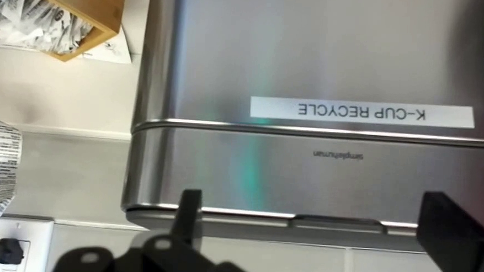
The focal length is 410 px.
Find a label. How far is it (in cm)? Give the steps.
Pixel: (269, 107)
Endpoints: (250, 106), (473, 117)
Size in the image = √((473 - 250)² + (117 - 106)²) = 223 px
Physical size ≈ 12.1 cm
Depth = focal length × physical size / size in the image = 410 × 12.1 / 223 = 22.2 cm
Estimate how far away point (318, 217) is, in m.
0.207
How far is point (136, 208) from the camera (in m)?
0.221
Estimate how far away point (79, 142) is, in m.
0.468
